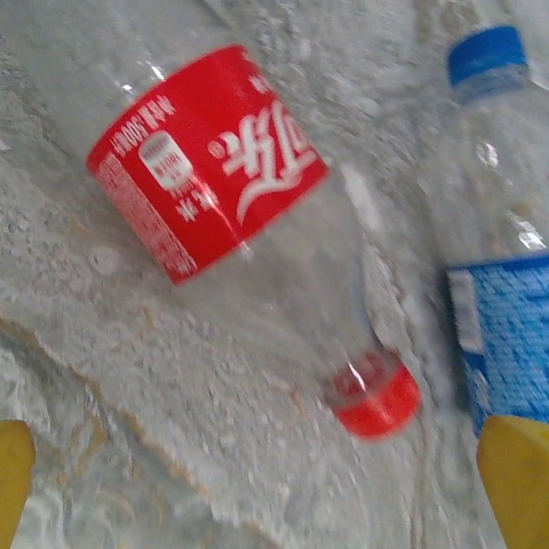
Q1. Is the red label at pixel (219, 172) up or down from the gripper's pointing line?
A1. up

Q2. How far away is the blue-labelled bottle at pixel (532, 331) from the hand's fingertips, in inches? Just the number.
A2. 5.1

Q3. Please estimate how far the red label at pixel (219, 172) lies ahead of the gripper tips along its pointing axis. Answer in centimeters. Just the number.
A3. 4.6

